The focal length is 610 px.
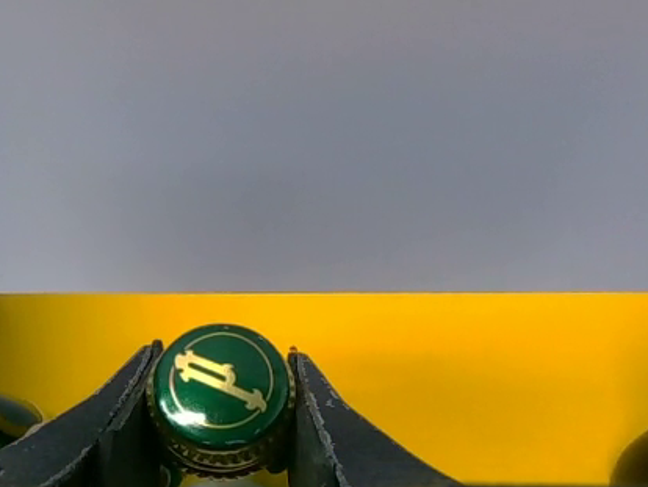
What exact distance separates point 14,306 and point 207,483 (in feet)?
0.824

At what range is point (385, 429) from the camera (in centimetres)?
29.2

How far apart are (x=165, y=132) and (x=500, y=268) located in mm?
327

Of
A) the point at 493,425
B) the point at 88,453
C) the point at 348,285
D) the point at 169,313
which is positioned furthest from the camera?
the point at 348,285

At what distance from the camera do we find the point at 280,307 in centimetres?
33.0

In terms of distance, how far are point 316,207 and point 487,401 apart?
0.765ft

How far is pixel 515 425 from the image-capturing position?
0.301 meters

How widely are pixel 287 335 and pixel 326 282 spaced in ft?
0.841

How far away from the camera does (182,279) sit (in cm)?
55.4

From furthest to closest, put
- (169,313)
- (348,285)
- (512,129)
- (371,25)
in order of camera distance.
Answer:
(348,285) → (512,129) → (371,25) → (169,313)

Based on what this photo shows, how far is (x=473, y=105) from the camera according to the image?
431 millimetres

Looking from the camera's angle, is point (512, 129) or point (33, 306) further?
point (512, 129)

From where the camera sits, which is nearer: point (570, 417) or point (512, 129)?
point (570, 417)

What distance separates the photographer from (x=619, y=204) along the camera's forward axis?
1.718 feet

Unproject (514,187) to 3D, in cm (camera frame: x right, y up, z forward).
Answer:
(14.5, 4.2, 49.6)

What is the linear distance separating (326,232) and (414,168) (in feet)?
0.307

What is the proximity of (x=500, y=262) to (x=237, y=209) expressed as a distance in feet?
0.806

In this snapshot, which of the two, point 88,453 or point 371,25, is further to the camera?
point 371,25

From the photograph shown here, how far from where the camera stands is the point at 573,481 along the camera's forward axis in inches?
11.27

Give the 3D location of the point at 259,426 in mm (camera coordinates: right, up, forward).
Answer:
(-11, -31, 102)

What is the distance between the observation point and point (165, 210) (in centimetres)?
48.3

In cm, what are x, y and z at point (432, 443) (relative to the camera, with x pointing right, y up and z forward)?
(5.1, -9.5, 29.1)

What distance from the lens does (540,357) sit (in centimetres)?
32.5
